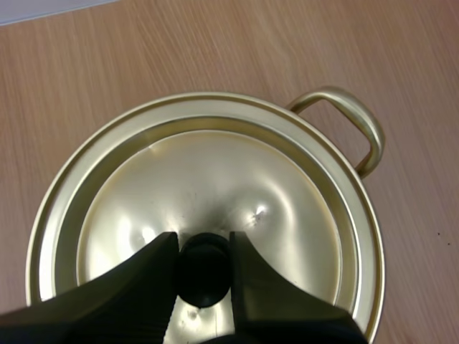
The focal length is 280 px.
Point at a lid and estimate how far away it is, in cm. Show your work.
Position in the image: (115, 190)
Edges: (48, 189), (377, 225)
Span in pixels = √((377 - 48)² + (225 - 189)²) = 331 px
Physical span ≈ 16.6 cm
Depth = focal length · physical span / span in pixels = 280 · 16.6 / 331 = 14.0 cm
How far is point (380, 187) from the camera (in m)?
0.220
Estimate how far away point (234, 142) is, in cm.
15.0
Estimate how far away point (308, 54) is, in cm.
23.3
